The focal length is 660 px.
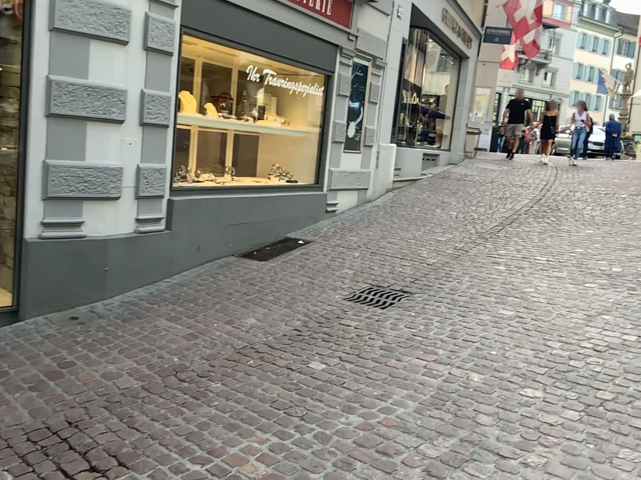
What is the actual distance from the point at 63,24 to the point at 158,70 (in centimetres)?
87

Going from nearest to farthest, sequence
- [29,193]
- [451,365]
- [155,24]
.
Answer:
1. [451,365]
2. [29,193]
3. [155,24]

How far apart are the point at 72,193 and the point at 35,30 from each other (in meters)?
1.08

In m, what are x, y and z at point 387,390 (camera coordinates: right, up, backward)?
(0.34, -0.76, -3.36)

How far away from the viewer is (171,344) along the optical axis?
3972mm

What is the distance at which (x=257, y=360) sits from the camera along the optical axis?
3.76 m

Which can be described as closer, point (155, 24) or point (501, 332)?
point (501, 332)

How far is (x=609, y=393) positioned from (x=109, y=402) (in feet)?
8.14

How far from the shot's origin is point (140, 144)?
15.9 ft

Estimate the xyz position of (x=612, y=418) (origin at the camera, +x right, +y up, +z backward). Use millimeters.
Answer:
(1335, -817, -3074)

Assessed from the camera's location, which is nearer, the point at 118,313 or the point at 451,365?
the point at 451,365

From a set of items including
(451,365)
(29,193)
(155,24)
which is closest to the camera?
(451,365)

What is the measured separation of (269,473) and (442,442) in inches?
29.6

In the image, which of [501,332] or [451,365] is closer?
[451,365]

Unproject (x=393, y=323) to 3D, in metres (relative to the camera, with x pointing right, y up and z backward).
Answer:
(0.49, -0.56, -4.45)

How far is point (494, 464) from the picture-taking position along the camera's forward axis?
104 inches

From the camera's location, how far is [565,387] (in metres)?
3.41

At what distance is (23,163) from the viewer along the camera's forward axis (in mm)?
4297

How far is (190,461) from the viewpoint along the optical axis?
2.68m

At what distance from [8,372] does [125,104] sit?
6.67ft

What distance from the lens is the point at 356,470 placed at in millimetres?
2588

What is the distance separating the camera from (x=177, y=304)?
467 centimetres

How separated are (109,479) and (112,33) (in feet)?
10.1
